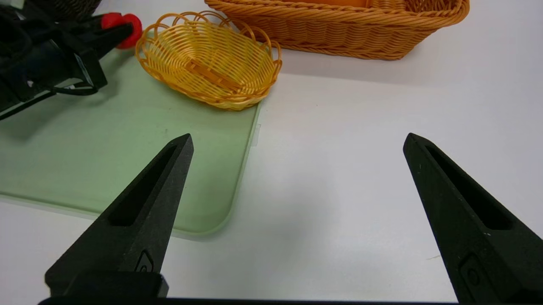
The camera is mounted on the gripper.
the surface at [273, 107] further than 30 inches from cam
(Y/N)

N

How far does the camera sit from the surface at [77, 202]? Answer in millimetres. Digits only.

299

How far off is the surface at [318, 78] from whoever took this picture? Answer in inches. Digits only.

14

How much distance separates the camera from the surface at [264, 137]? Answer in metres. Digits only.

0.33

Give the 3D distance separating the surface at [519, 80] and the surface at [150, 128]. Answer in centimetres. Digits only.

47

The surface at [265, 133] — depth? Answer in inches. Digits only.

13

